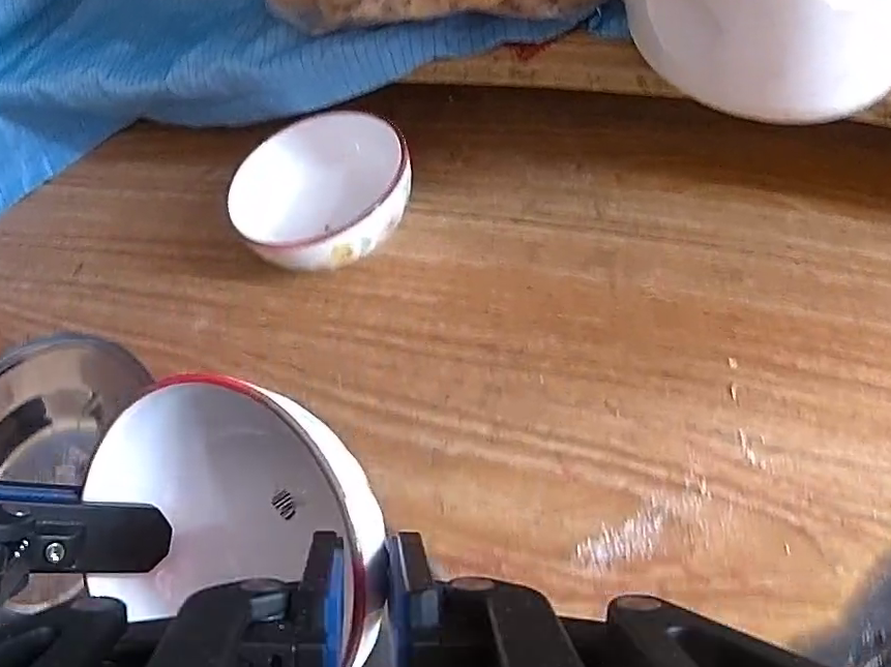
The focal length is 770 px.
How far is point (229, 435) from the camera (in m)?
0.178
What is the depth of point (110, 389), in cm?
31.8
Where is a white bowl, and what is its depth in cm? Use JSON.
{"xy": [319, 195], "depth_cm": 36.3}
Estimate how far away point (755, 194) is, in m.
0.295
